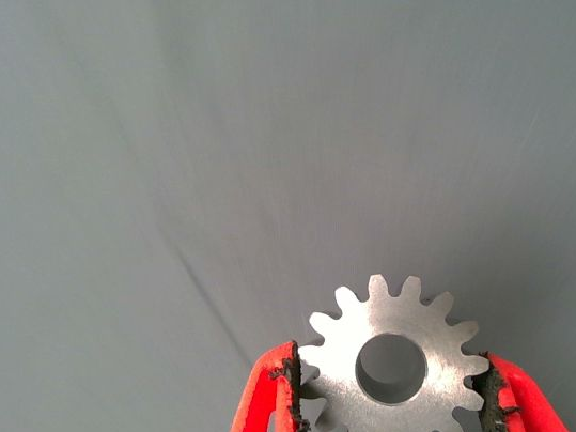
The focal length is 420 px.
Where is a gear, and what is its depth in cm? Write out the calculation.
Position in the image: (389, 422)
Endpoints: (309, 396), (461, 350)
Size in the image = √((461 − 309)² + (396 − 350)²) = 159 px
Actual size ≈ 3.3 cm
Depth = focal length × actual size / size in the image = 420 × 3.3 / 159 = 8.7 cm
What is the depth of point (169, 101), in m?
0.199
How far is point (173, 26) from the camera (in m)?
0.202
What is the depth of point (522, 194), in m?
0.165
